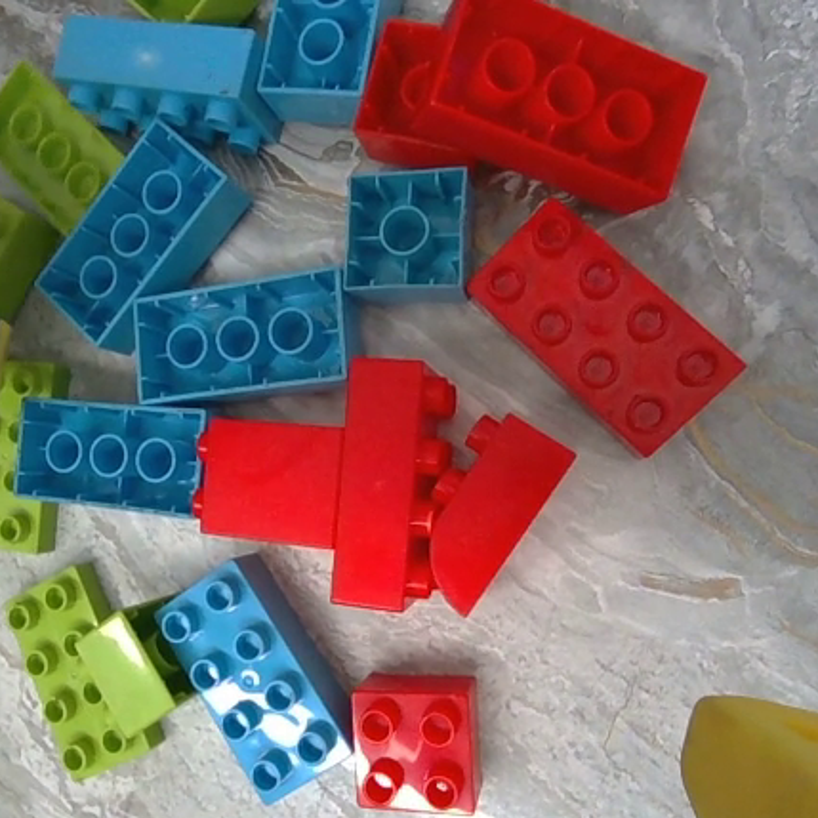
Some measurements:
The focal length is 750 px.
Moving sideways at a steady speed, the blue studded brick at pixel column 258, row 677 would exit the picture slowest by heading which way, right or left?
right

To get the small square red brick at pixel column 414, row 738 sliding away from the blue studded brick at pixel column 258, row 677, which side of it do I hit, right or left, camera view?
left

